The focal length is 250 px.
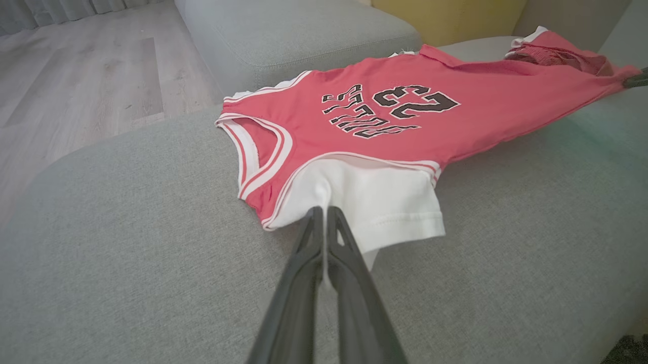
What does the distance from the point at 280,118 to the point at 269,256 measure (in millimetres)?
197

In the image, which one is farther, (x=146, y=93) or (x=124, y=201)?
(x=146, y=93)

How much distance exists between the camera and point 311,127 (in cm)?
30.6

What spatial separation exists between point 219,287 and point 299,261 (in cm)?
14.6

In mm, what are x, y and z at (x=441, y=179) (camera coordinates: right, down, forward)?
(120, -14, 251)

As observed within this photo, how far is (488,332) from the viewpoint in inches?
6.91

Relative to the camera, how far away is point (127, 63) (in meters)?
1.475

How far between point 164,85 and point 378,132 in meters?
1.397

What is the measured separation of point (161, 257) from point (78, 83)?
179.7 centimetres

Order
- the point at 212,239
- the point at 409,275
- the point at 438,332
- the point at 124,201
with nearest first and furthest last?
1. the point at 438,332
2. the point at 409,275
3. the point at 212,239
4. the point at 124,201

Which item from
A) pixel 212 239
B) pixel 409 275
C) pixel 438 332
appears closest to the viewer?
pixel 438 332

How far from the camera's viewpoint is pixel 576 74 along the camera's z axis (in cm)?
27.8

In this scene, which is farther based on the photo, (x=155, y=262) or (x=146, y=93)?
(x=146, y=93)

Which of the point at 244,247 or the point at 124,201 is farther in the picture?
the point at 124,201

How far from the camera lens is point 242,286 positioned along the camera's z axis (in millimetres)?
191

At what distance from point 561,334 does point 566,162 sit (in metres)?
0.197

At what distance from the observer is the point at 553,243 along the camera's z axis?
0.216 meters

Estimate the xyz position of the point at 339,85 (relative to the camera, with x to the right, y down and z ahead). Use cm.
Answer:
(2.5, -16.9, 38.5)

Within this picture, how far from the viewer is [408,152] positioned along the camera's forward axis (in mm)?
235

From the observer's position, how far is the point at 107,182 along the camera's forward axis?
10.90 inches

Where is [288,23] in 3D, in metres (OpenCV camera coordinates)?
(-0.097, -0.466, 0.668)

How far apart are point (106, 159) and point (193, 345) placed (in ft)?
0.916

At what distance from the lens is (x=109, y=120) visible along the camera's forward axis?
3.439 ft
